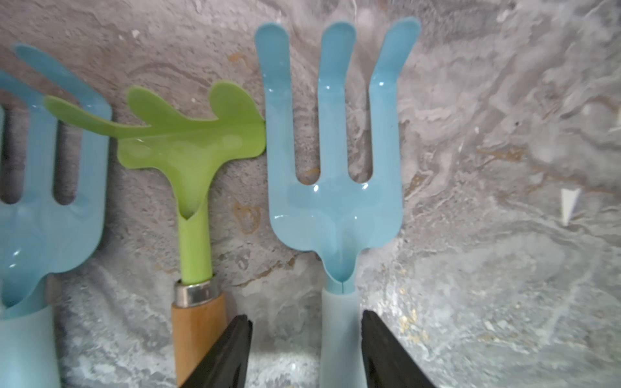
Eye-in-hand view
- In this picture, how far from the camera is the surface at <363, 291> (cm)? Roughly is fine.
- About 11cm.
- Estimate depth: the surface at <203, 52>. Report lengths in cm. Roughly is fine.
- Estimated at 11cm.
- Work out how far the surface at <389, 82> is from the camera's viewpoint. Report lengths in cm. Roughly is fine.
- 11cm, roughly.
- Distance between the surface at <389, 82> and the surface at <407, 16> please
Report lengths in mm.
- Around 33mm, point to point.
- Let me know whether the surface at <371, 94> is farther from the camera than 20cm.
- No
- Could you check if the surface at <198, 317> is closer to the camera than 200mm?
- Yes
